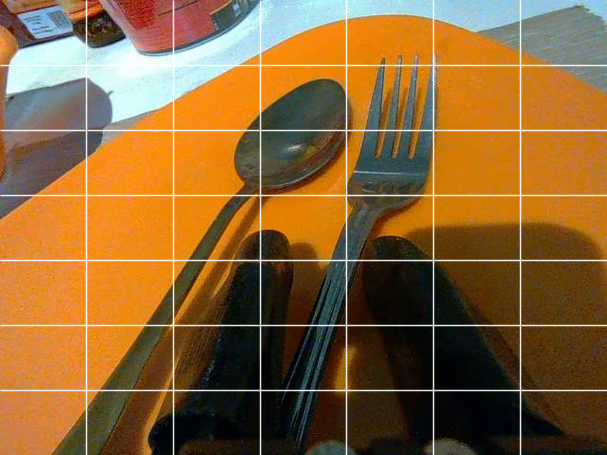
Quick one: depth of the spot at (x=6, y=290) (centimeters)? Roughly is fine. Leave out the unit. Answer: 14
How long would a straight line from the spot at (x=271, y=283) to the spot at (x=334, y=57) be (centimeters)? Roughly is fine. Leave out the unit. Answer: 13
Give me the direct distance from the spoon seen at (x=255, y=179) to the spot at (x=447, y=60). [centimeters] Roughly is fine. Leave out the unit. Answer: 9
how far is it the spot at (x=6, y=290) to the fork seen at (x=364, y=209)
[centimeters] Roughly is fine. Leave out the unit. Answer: 13
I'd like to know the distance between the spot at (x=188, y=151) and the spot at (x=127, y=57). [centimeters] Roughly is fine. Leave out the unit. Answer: 20
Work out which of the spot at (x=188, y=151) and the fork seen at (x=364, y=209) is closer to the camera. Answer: fork seen at (x=364, y=209)
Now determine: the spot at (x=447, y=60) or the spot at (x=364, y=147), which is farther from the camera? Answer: spot at (x=447, y=60)
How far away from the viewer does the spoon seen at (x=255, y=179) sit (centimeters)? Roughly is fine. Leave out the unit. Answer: 13
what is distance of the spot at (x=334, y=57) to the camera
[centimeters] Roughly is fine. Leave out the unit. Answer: 17
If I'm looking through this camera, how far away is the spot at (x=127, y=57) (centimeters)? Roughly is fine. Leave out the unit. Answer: 30
